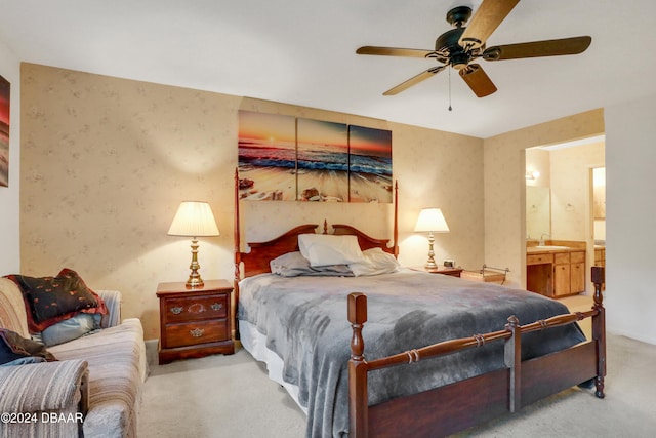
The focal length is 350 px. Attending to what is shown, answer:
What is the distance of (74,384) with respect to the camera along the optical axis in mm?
1239

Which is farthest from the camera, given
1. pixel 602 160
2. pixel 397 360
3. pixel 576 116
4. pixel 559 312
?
pixel 602 160

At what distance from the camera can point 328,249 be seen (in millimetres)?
3488

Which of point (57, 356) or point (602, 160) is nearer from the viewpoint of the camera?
point (57, 356)

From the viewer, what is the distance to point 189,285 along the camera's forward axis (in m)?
3.04

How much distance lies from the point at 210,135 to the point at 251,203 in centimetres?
78

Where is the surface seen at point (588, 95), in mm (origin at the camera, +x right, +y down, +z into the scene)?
(2628, -1239, 3514)

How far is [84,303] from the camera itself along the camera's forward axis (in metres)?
2.28

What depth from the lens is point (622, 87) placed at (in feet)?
10.7

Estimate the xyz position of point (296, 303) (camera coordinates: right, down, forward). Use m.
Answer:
(-0.20, 0.55, 2.26)

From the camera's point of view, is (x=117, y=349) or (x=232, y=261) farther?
(x=232, y=261)

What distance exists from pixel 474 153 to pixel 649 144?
201 centimetres

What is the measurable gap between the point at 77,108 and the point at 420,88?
305 cm

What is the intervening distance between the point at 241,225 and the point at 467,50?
8.33ft

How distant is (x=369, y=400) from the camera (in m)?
1.56

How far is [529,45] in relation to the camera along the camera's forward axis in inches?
74.4

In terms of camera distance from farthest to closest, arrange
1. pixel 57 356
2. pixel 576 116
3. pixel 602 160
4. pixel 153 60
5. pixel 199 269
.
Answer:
pixel 602 160 → pixel 576 116 → pixel 199 269 → pixel 153 60 → pixel 57 356

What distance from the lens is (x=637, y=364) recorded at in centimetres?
290

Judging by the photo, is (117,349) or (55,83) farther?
(55,83)

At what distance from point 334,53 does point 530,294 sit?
7.45ft

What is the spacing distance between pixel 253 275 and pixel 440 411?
7.39 feet

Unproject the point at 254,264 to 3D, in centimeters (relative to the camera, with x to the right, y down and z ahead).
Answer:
(-74, 46, 353)

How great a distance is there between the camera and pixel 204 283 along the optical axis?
3193 mm
